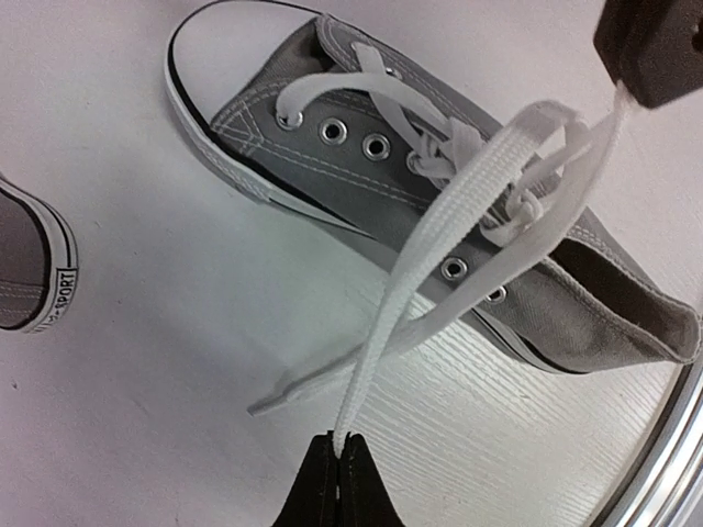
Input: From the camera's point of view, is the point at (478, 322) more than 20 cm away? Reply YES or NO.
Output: NO
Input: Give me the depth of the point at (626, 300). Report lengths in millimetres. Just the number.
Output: 110
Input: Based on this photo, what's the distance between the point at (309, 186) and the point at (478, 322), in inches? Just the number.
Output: 3.9
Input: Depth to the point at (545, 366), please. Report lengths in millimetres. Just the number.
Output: 151
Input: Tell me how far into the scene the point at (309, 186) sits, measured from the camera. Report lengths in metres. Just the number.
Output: 0.130
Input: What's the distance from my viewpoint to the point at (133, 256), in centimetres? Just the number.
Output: 15.9
